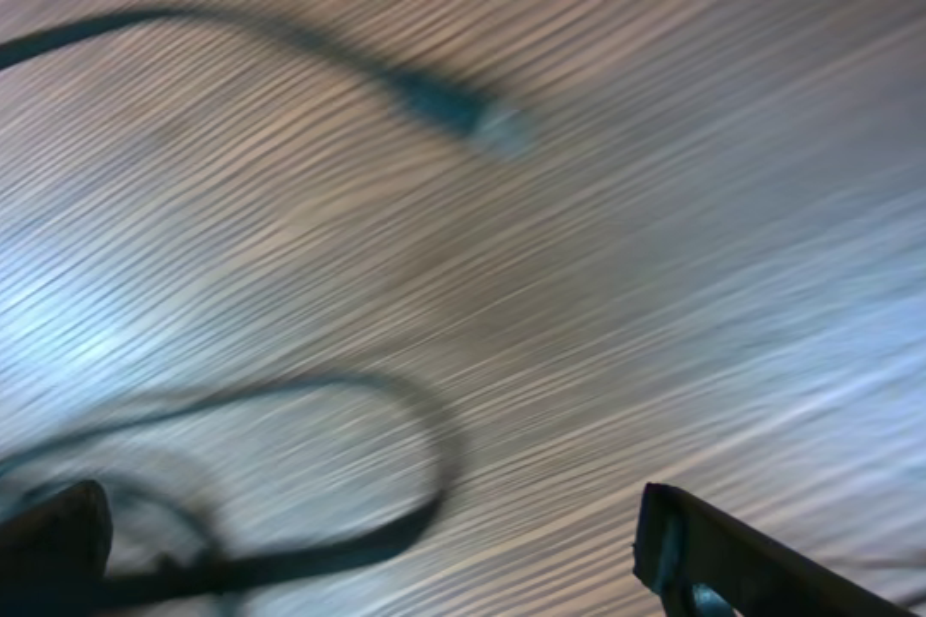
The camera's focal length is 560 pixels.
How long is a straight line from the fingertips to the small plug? 4.6 inches.
